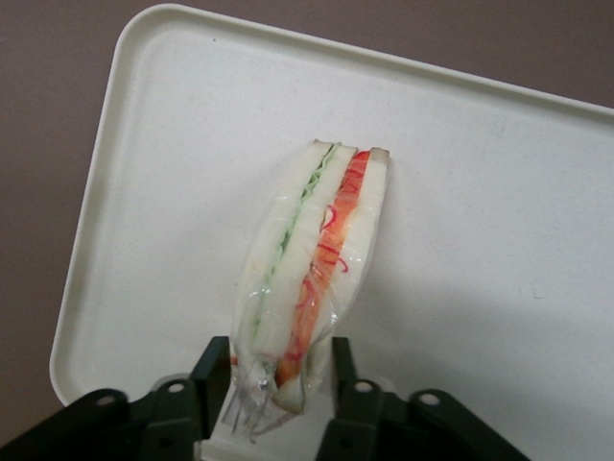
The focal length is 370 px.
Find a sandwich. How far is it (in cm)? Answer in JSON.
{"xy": [307, 260], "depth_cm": 15.1}
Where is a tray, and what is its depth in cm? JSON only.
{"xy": [479, 240], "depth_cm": 21.7}
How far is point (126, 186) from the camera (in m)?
0.239
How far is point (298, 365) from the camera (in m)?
0.142
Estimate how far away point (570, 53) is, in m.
0.205
